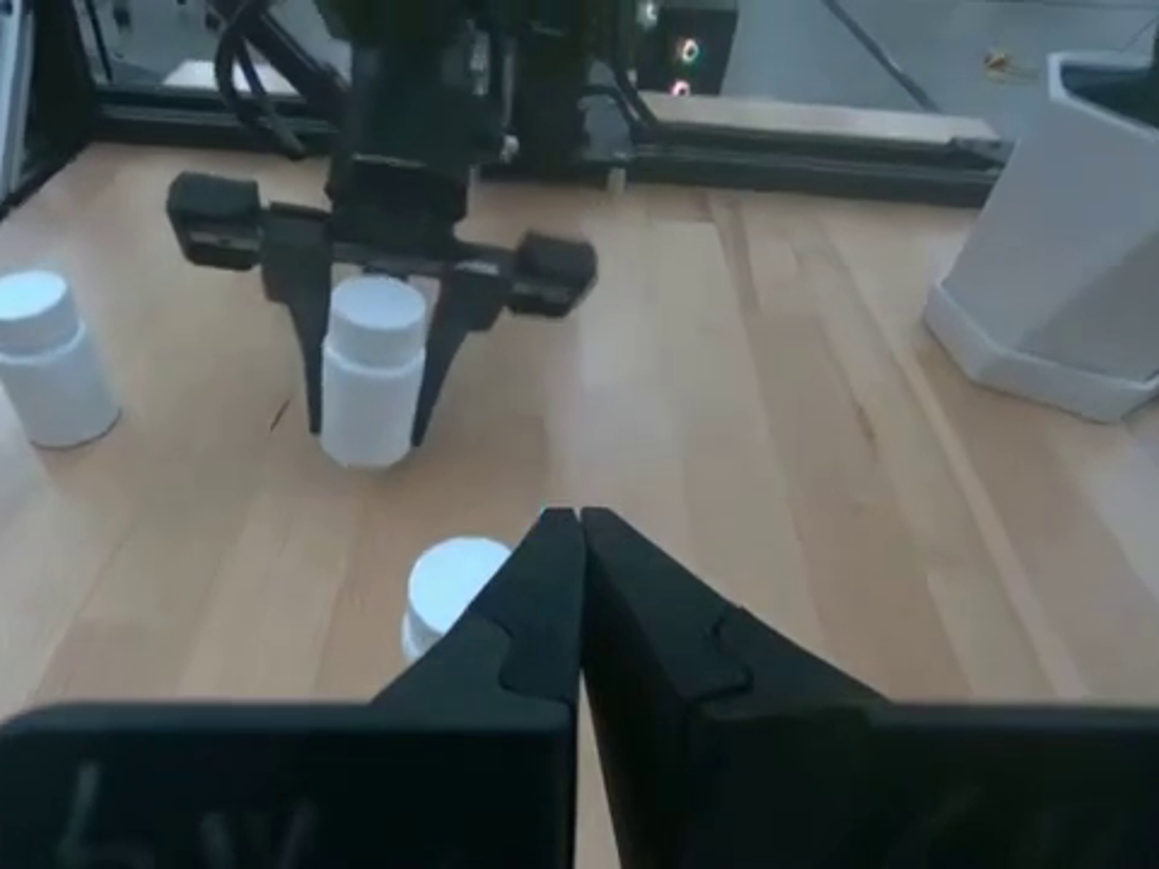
Suppose you stand behind the camera facing the same way. Which shoulder, right or left, is the bottle at (375,334) farther from? Format: JSON
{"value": "right"}
Turned a quarter turn counterclockwise, would the bottle at (375,334) sit above the white cap at (27,310) in the picture? Format: JSON
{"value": "yes"}
